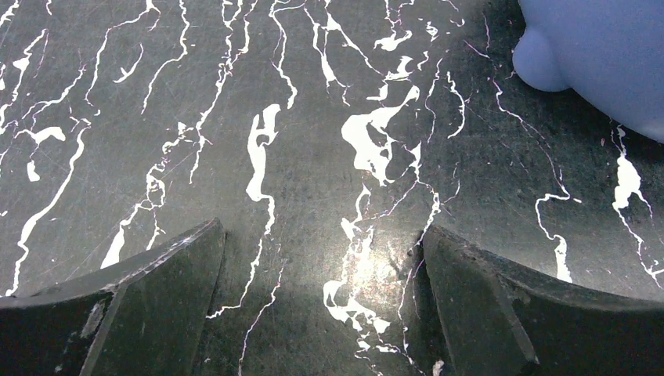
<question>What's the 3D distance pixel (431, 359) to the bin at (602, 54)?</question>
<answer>5.4 inches</answer>
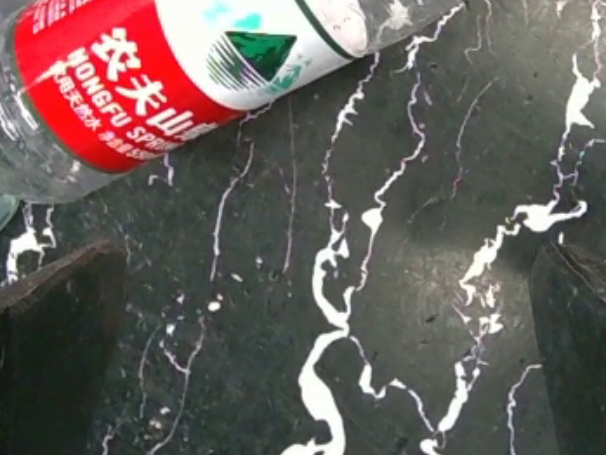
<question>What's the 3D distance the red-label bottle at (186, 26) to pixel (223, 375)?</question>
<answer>5.5 inches</answer>
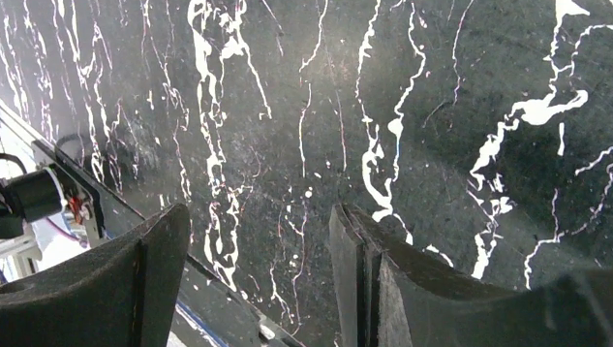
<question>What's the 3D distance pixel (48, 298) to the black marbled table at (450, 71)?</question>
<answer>6.0 inches</answer>
